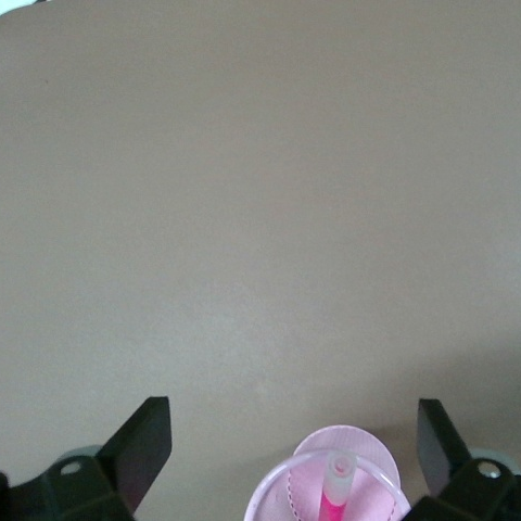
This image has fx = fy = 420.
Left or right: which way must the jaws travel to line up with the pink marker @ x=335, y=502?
right
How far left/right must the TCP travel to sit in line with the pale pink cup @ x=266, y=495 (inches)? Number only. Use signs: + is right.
-0.8
